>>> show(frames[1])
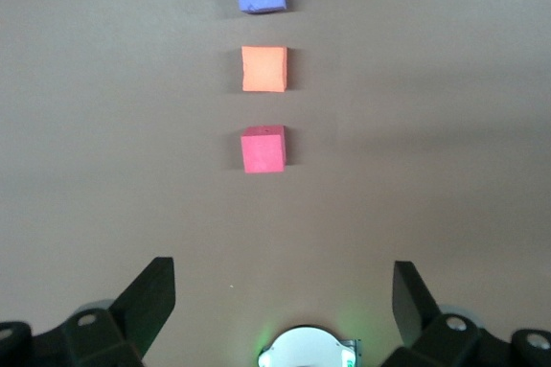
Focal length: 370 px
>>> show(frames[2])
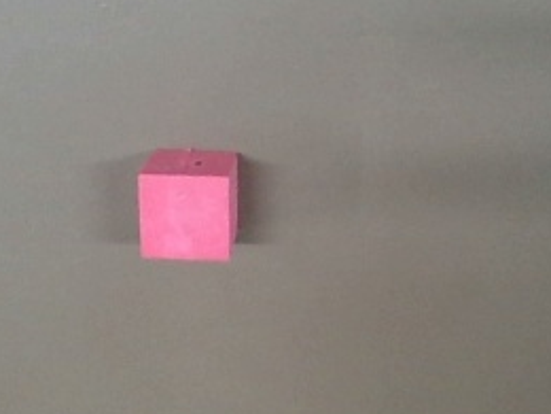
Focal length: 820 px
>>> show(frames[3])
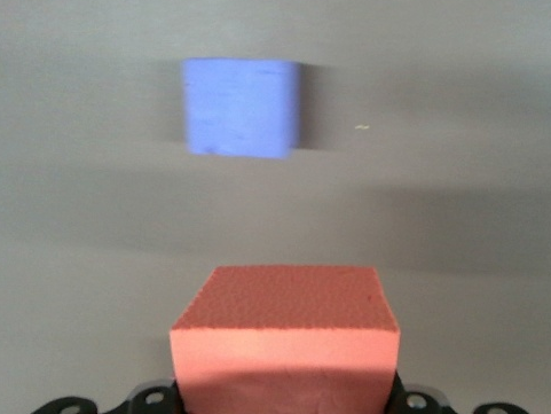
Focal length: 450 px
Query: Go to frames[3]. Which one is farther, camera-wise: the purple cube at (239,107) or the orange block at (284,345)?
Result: the purple cube
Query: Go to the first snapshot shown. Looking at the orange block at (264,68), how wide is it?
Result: about 0.063 metres
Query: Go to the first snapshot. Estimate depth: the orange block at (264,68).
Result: about 0.532 metres
